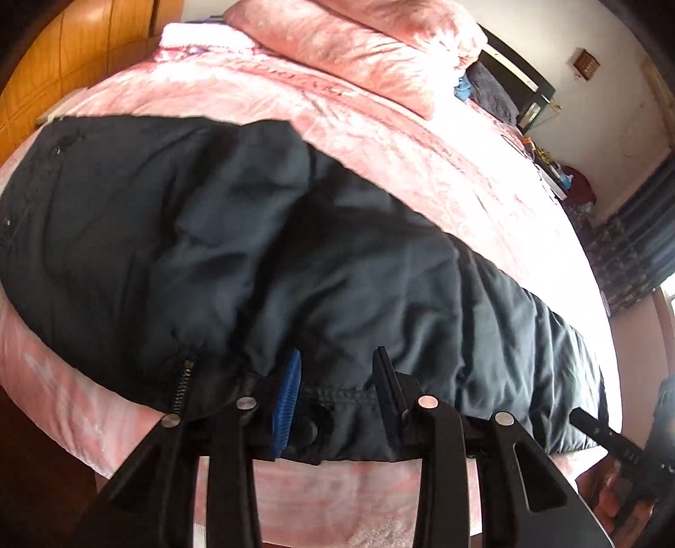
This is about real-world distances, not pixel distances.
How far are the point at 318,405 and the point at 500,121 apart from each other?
5.561 ft

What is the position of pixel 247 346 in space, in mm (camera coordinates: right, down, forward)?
(-49, 33, 134)

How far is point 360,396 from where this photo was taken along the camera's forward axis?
14.0 centimetres

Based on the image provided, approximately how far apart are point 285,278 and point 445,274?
12.3 centimetres

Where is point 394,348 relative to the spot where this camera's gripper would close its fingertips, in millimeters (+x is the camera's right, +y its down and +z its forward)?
(36, 5, 26)

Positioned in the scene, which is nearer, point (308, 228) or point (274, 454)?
point (274, 454)

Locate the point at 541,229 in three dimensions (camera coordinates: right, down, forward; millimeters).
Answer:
(487, -135, 464)

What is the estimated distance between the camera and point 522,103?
3.634 feet

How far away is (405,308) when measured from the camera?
0.557 ft

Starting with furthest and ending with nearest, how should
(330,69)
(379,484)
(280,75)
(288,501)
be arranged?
1. (330,69)
2. (280,75)
3. (379,484)
4. (288,501)

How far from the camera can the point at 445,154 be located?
417 mm

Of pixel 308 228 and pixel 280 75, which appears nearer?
pixel 308 228

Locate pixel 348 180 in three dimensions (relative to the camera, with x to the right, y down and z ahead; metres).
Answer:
(0.010, -0.090, 0.208)

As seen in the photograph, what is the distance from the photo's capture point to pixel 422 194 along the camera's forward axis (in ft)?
0.996

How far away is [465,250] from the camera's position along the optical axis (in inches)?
8.71

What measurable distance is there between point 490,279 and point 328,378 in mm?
180

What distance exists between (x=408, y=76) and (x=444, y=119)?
0.218 m

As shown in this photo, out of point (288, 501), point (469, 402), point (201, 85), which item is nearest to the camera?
point (288, 501)

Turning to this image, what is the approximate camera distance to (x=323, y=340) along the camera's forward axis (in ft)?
0.474

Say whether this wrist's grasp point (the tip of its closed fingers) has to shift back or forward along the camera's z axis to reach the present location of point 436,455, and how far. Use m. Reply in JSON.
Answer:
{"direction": "back", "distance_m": 0.078}

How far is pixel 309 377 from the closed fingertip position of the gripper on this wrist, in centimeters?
2.2

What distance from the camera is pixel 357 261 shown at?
6.58 inches

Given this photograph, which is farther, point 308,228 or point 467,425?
point 308,228

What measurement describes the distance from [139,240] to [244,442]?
15.3 cm

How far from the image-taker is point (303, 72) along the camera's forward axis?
0.421 metres

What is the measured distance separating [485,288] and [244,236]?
20.7cm

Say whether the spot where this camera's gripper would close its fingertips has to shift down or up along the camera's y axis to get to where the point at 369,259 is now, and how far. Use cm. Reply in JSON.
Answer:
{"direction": "up", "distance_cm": 5.2}
